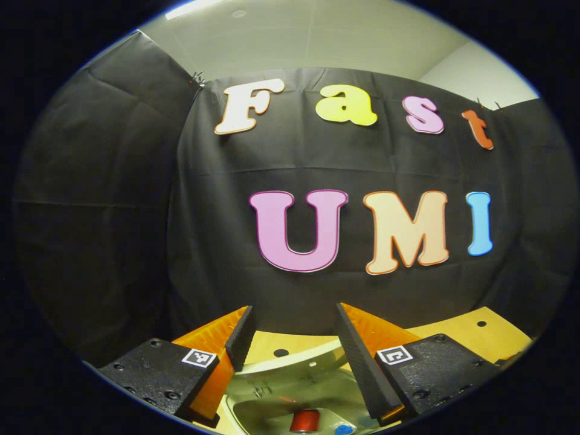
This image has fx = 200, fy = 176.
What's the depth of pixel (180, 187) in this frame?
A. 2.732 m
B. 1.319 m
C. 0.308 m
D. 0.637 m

D. 0.637 m

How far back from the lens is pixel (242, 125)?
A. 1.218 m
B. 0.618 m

B. 0.618 m

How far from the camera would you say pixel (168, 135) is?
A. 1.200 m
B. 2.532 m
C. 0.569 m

C. 0.569 m

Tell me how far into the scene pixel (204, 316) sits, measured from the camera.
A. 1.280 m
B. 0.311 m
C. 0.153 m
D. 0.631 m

D. 0.631 m

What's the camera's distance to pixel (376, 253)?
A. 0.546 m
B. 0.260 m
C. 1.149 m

A. 0.546 m

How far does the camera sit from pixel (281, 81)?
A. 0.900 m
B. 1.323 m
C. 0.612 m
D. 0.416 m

C. 0.612 m

